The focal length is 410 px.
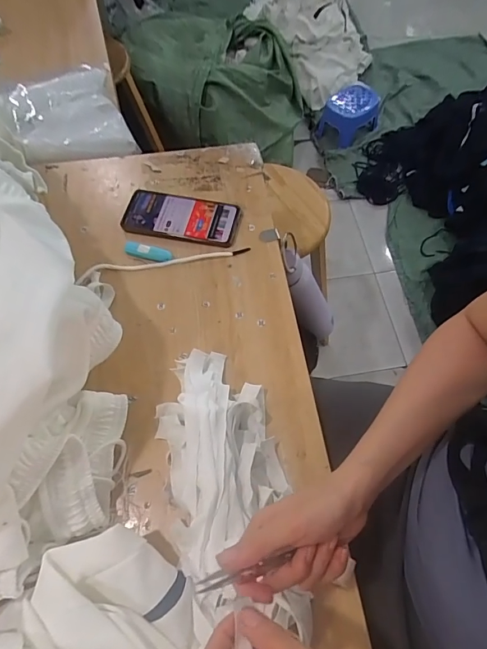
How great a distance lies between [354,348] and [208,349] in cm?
96.6

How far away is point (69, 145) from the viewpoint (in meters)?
0.72

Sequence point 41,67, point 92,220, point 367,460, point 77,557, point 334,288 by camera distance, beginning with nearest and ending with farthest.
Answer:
point 367,460, point 77,557, point 92,220, point 41,67, point 334,288

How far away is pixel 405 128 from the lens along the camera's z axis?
1807 mm

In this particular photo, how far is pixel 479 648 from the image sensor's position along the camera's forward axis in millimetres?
277

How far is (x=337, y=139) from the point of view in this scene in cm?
177.4

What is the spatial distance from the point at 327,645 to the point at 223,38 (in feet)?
5.93

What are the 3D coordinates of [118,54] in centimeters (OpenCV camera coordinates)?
(-30.5, -67.4, 112.9)

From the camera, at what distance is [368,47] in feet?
6.60

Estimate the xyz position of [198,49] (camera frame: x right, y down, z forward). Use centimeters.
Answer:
(-14.4, -93.9, 151.3)

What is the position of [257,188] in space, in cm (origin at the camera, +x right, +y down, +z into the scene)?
(2.6, -21.2, 66.9)

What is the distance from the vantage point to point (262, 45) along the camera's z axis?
151.9 cm

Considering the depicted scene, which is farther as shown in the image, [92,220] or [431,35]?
[431,35]

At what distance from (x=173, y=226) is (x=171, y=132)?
92.5cm

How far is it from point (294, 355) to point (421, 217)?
52.45 inches

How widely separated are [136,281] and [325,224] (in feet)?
1.57

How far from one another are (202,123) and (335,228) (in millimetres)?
599

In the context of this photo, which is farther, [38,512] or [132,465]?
[132,465]

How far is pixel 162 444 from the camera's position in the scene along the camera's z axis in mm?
475

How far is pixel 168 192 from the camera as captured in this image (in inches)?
26.21

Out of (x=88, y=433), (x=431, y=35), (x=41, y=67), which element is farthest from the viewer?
(x=431, y=35)

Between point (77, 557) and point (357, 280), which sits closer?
point (77, 557)

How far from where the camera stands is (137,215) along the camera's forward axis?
0.64m
